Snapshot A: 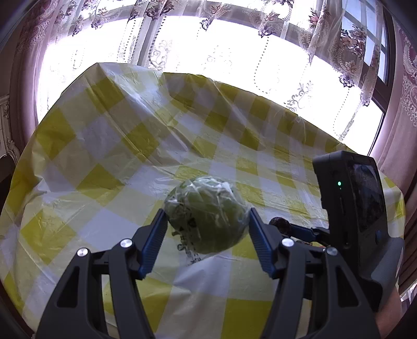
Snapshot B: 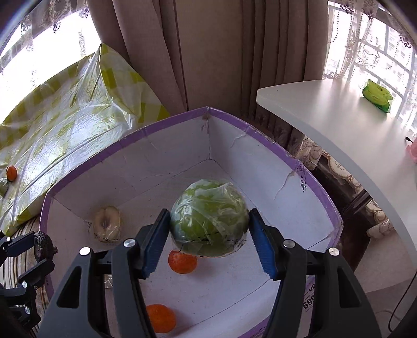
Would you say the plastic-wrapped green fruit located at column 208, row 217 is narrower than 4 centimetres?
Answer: no
